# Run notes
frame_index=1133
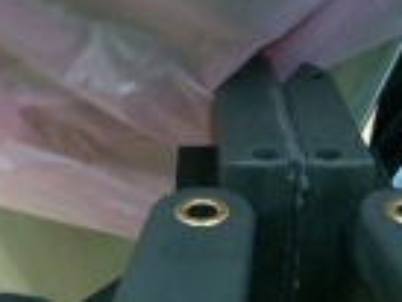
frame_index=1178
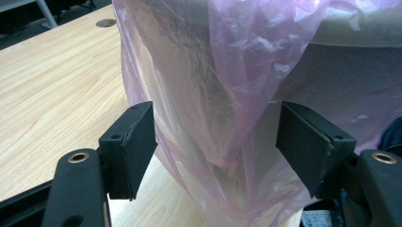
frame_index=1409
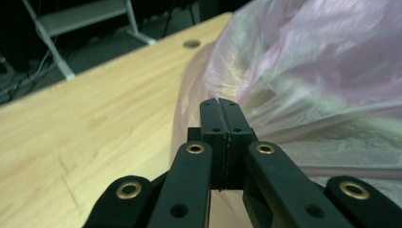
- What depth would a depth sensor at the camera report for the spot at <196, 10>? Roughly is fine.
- That's 2.28 m.
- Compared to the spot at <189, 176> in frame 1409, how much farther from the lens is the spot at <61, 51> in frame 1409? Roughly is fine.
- Something like 1.79 m.
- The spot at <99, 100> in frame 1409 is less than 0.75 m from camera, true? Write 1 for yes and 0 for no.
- 1
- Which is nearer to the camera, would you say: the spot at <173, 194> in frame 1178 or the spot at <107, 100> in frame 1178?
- Pretty sure it's the spot at <173, 194> in frame 1178.
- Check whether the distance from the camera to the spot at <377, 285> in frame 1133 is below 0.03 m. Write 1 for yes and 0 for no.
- 0
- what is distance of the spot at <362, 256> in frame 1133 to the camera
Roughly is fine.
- Maybe 0.08 m.
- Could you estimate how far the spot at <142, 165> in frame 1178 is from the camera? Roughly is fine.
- Roughly 0.09 m.
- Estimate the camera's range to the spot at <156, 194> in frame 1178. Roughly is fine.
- About 0.22 m from the camera.
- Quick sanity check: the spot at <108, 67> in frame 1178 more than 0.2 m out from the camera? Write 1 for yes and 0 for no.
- 1
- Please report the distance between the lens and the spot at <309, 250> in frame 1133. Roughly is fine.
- 0.09 m.
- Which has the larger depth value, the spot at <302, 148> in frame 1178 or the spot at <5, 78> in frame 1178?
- I think the spot at <5, 78> in frame 1178.
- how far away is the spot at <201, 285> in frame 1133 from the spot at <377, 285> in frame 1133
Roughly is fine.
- Close to 0.02 m.
